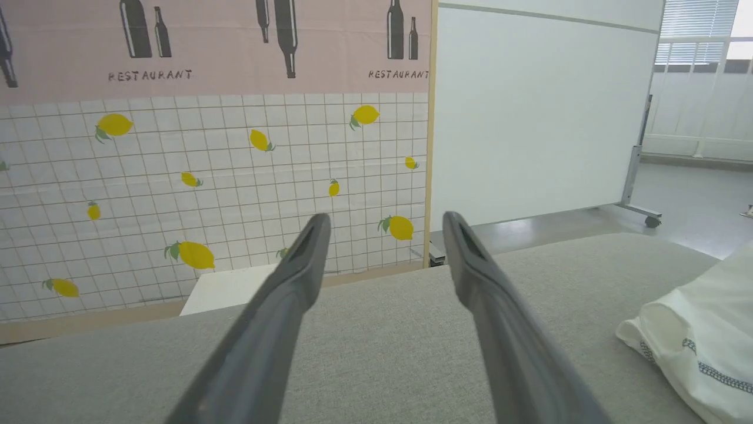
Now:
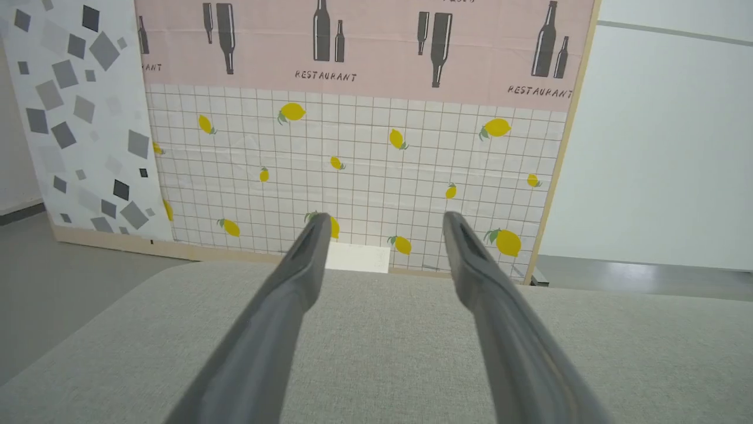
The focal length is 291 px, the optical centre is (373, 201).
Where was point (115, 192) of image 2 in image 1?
out of view
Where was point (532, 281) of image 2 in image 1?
[430, 259]
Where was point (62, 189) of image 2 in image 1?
out of view
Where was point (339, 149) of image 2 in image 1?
[189, 162]
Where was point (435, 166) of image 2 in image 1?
[310, 164]
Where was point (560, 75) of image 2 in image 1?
[414, 56]
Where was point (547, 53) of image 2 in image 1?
[398, 35]
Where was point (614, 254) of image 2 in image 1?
[493, 216]
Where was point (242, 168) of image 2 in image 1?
[59, 208]
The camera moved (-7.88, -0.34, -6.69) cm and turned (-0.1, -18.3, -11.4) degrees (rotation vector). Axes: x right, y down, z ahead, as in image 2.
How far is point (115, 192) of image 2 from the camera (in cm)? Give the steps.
In image 1: out of view, so can't triangulate
Depth by eye ≈ 103.6 cm
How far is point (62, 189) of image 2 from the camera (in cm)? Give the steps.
In image 1: out of view, so can't triangulate
Depth by eye ≈ 106.0 cm
